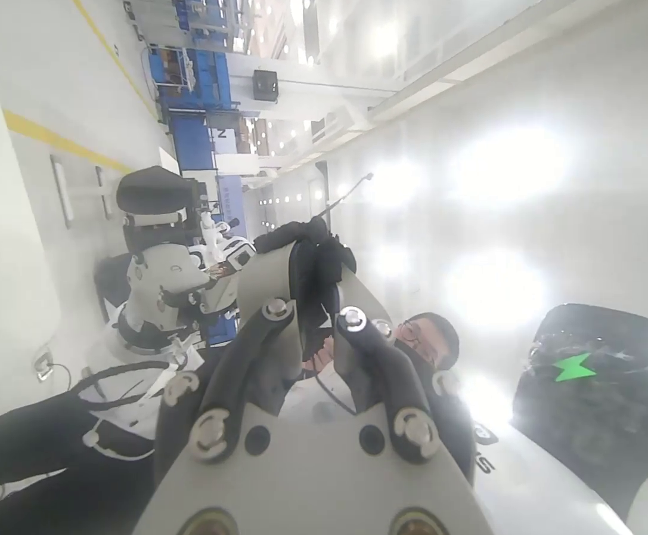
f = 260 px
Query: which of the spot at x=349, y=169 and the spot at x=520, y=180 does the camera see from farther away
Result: spot at x=349, y=169
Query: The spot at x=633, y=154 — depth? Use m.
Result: 1.69
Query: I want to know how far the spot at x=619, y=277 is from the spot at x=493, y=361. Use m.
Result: 1.37
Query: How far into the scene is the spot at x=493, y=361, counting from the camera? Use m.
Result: 2.85
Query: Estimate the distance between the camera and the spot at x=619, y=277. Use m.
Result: 1.84
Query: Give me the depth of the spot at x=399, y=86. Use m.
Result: 3.79
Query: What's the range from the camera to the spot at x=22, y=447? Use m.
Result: 0.67
